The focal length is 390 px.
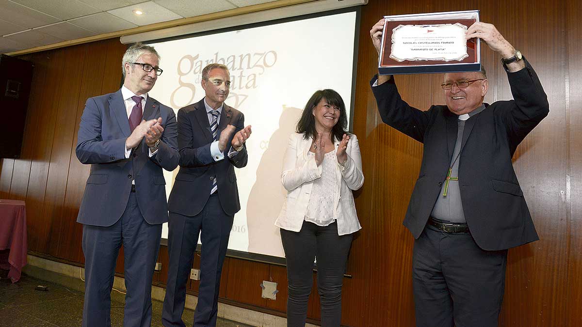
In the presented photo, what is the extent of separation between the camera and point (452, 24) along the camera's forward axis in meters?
1.65

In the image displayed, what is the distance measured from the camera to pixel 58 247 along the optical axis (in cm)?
455

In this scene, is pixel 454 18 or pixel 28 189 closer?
pixel 454 18

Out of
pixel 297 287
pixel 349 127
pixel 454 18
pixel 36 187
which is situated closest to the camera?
pixel 454 18

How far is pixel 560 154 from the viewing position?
7.81 ft

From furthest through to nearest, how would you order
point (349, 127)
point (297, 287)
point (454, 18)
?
point (349, 127) → point (297, 287) → point (454, 18)

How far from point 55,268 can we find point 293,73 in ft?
11.6

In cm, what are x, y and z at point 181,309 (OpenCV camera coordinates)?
(-66, 88, 237)

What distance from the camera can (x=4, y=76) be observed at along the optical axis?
5.05 metres

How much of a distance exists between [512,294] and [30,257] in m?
5.09

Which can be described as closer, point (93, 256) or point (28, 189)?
point (93, 256)

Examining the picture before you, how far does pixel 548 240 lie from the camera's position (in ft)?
7.70

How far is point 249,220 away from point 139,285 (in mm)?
1427

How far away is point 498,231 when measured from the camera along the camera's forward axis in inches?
64.2

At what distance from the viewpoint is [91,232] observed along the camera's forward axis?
1914 millimetres

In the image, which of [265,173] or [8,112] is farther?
[8,112]

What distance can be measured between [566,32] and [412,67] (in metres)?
1.53

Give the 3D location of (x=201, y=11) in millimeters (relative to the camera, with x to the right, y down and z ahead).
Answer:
(-861, -1458, 3738)

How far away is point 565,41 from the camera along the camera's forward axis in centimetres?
243

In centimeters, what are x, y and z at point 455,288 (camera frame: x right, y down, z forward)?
(71, 54, 169)

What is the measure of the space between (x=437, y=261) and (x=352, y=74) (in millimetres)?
1712

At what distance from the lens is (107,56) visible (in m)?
4.57

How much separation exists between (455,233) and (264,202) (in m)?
1.82
